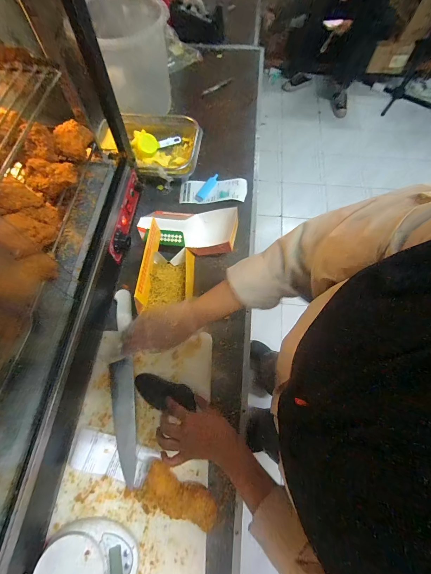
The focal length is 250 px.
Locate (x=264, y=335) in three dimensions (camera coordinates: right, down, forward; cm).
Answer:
(24.3, 23.8, 123.9)

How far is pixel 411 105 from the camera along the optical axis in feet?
6.06

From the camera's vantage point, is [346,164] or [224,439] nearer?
[224,439]

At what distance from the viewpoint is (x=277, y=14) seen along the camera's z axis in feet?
5.53

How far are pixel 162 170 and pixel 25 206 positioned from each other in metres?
0.35

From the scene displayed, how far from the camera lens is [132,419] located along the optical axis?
1.579ft

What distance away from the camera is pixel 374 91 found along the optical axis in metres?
1.94

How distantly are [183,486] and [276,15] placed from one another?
8.413 ft

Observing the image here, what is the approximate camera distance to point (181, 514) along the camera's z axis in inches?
16.04

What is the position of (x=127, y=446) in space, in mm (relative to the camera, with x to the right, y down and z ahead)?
(-163, 295, 464)

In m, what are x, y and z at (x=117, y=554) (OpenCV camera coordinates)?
(-0.155, 0.422, 0.396)

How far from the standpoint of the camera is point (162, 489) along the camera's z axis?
0.42 meters

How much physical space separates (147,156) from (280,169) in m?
1.30

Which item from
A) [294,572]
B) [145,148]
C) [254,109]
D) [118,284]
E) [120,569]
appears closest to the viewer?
[294,572]

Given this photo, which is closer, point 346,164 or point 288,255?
point 288,255

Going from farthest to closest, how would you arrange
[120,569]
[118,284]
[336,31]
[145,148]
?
1. [336,31]
2. [145,148]
3. [118,284]
4. [120,569]

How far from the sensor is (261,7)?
5.337 ft

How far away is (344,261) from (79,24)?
531mm

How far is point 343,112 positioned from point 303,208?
0.80 metres

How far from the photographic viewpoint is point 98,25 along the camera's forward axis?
3.288ft

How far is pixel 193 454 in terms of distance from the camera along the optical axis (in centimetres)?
38.6

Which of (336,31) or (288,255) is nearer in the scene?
(288,255)

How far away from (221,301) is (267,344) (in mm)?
906
